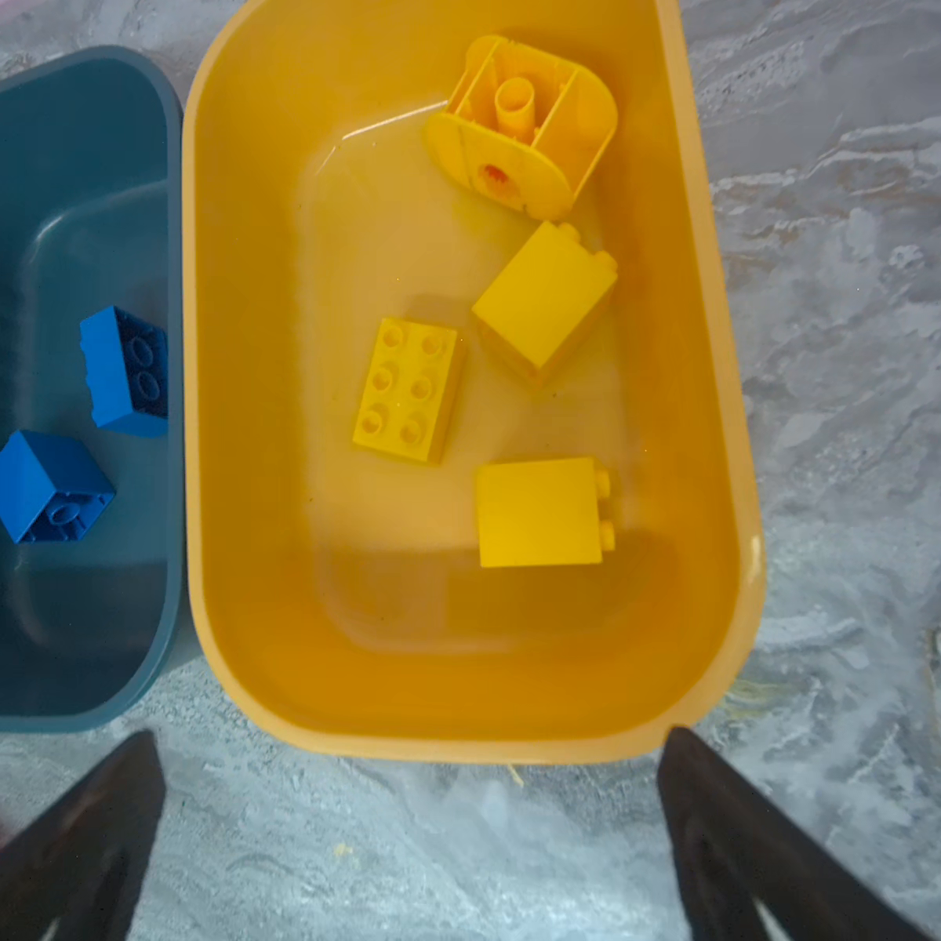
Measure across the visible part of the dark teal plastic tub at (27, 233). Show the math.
Real size ≈ 24.3 cm
Opposite edges: (12, 78), (18, 730)
Apparent size = √((18 - 12)² + (730 - 78)²) = 652 px
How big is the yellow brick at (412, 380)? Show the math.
Real size ≈ 4.9 cm
Opposite edges: (395, 455), (425, 324)
Apparent size = √((425 - 395)² + (455 - 324)²) = 134 px
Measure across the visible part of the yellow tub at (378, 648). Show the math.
Real size ≈ 16.3 cm
Opposite edges: (186, 383), (738, 377)
Apparent size = √((738 - 186)² + (383 - 377)²) = 552 px
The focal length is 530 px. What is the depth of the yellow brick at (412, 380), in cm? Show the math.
Depth = focal length × real size / apparent size = 530 × 4.9 / 134 = 19.4 cm
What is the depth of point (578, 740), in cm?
13.3
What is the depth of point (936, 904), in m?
0.160
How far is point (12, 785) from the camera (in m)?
0.264
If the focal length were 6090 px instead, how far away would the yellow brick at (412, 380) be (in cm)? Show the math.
Depth = focal length × real size / apparent size = 6090 × 4.9 / 134 = 222.7 cm
